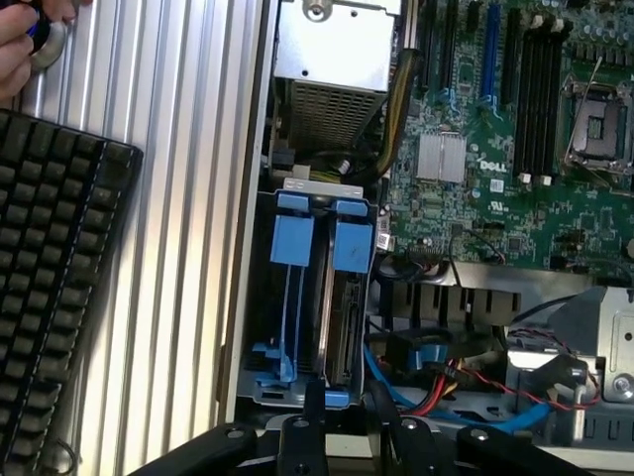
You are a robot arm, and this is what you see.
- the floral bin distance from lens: floral bin not found
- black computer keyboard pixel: 54,288
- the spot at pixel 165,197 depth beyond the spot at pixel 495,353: 8.4 cm
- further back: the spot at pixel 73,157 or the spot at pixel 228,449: the spot at pixel 73,157
